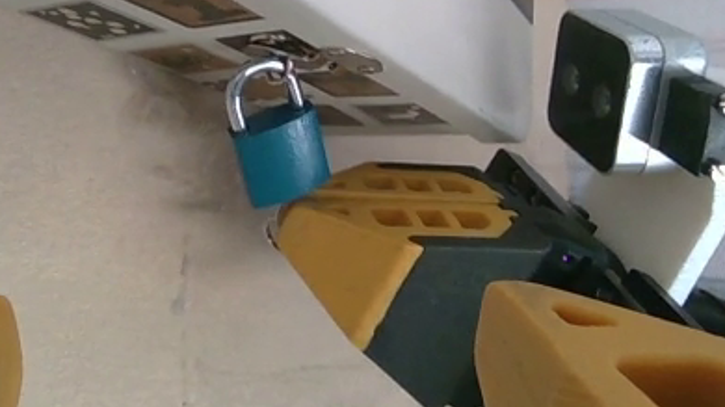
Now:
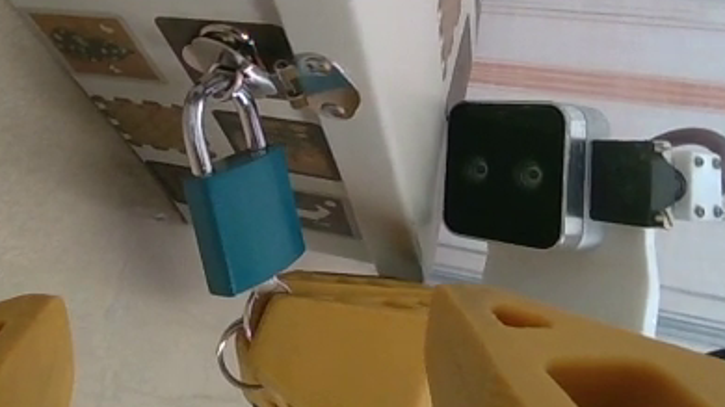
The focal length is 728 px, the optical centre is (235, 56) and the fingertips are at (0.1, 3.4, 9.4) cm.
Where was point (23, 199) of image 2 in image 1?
[47, 222]
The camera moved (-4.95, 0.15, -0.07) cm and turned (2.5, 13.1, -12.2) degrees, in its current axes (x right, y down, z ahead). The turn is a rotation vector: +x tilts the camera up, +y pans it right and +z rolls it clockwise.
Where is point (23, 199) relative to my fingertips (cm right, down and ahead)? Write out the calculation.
In image 1: (47, 222)
Lens distortion: small
Corrected for the turn = (47, 222) rotated by (-2.5, -13.1, 12.2) degrees = (-187, 206)
Shift in x = -187 - 23 = -210 px
Pixels from centre = -187 - 235 = -422 px
Depth = (focal length * move right - pixels from centre * move ahead) / shift = (728 * (-4.95) - (-422) * (-0.07)) / (-210) = (-3603.6 - 29.54) / (-210) = -3633.14 / (-210) = 17.3 cm
Right of the camera = (x - centre x) * depth / focal length = (23 - 235) * 17.3 / 728 = -5.0 cm
Down from the camera = (y - centre y) * depth / focal length = (199 - 56) * 17.3 / 728 = 3.4 cm
Offset = (right, down, depth) - fingertips = (-5.0, 3.4, 17.3) - (0.1, 3.4, 9.4) = (-5.1, 0.0, 7.9) cm
Is that point where the fingertips would close? no
